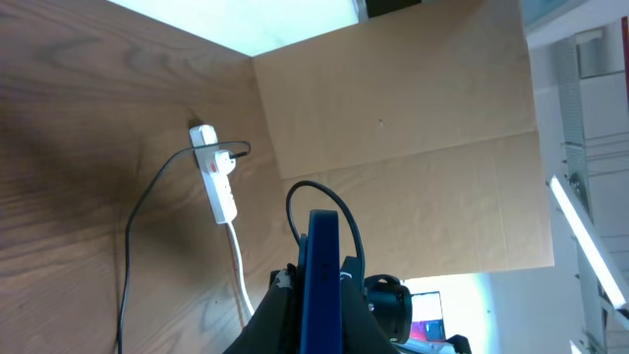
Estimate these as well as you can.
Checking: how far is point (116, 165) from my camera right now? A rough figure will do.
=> 18 inches
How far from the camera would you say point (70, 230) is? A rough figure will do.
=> 15 inches
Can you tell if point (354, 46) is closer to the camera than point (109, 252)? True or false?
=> False
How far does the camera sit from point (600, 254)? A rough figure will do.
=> 100 inches
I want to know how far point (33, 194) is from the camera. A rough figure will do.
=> 14 inches
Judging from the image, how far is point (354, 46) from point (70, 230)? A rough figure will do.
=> 32 inches
